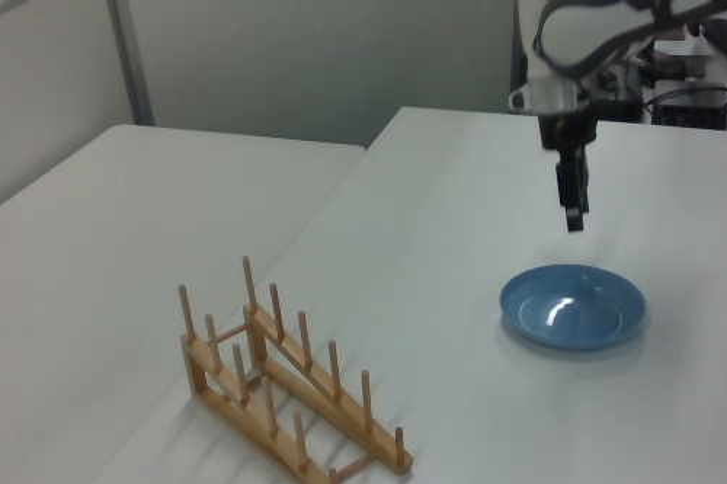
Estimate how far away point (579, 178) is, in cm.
123.9
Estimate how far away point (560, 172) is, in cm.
120.0
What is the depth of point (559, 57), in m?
1.064
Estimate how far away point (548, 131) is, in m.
1.219
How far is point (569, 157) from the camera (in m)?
1.219
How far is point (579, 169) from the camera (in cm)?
123.8
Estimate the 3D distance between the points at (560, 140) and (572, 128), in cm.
2.2
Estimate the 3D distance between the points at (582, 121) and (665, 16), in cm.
22.9
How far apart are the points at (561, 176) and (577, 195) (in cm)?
3.4
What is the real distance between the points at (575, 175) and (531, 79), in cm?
14.3
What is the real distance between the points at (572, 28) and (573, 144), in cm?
20.3
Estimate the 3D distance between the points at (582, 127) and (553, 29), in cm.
18.7
